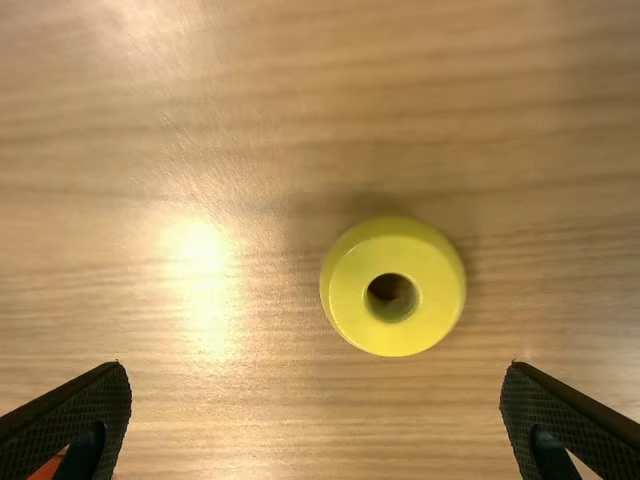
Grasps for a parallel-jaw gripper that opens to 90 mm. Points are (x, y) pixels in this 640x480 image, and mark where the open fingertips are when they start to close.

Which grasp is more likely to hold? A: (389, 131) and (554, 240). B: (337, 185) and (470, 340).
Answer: B

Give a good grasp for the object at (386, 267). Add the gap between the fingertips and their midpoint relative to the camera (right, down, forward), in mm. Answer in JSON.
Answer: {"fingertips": [[295, 289], [489, 264]], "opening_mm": 72, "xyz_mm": [28, 13, 145]}

